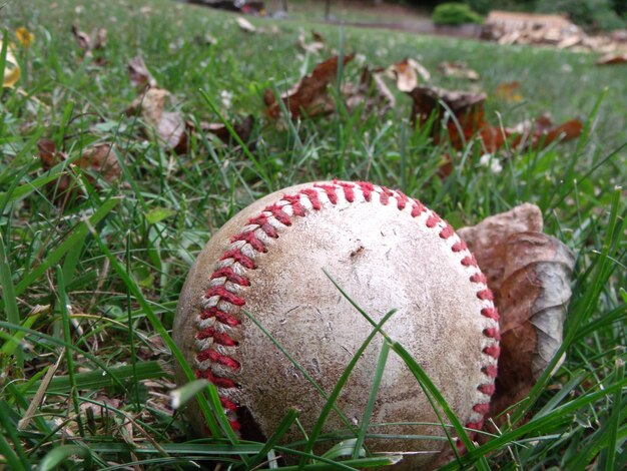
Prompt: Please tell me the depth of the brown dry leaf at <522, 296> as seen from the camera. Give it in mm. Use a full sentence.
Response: Looking through the camera, the brown dry leaf at <522, 296> is about 258 mm away.

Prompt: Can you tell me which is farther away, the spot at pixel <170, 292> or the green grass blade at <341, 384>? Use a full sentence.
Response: Of the two, the spot at pixel <170, 292> and the green grass blade at <341, 384>, the farther is the spot at pixel <170, 292>.

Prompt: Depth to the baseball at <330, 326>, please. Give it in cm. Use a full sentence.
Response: The distance between the lens and the baseball at <330, 326> is 21.1 cm.

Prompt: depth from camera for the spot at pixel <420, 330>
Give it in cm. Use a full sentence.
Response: From the lens, the spot at pixel <420, 330> is about 21.6 cm away.

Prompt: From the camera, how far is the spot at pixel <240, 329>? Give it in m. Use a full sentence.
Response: The distance between the lens and the spot at pixel <240, 329> is 0.213 m.

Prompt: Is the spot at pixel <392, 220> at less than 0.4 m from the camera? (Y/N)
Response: Y

